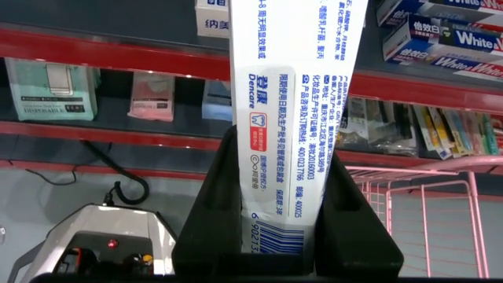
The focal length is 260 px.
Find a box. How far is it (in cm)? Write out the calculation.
Location: (458, 47)
Endpoints: (442, 66), (450, 22)
Apparent size = sqrt((450 - 442)^2 + (66 - 22)^2) = 45 px
Actual size: about 5.6 cm
Distance from the camera = focal length * actual size / apparent size = 260 * 5.6 / 45 = 32.4 cm
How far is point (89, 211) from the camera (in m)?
1.00
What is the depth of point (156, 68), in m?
0.33
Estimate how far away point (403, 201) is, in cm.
126.6
